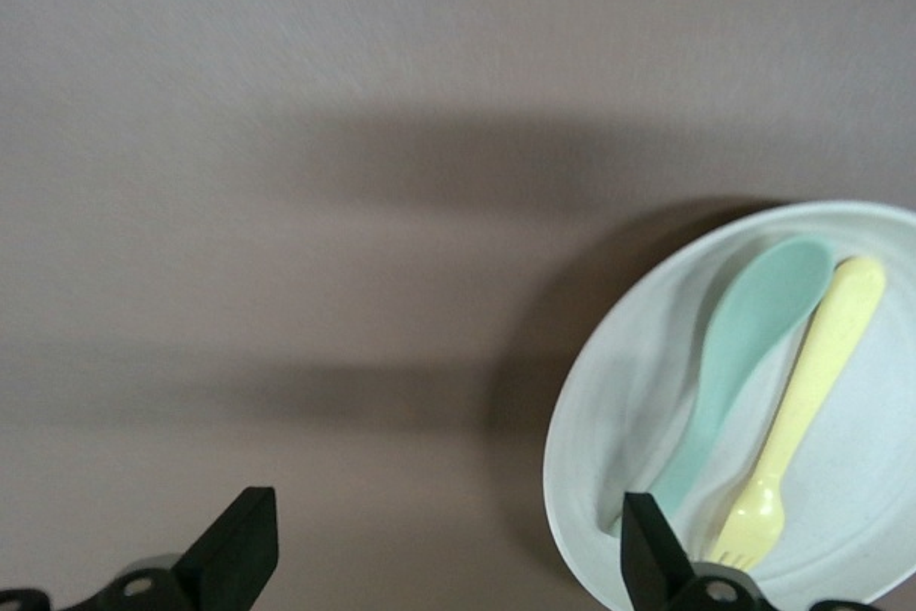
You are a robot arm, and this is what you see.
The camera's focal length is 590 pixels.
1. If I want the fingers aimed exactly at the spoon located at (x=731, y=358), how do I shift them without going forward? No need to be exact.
11 cm to the right, then 3 cm up
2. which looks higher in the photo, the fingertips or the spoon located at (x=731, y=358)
the spoon located at (x=731, y=358)
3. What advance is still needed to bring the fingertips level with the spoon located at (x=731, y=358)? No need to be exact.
about 7 cm
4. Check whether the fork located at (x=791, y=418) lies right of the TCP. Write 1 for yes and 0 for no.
1
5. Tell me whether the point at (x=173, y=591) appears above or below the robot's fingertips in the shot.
below
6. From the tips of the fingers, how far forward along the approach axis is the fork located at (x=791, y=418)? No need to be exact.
about 9 cm
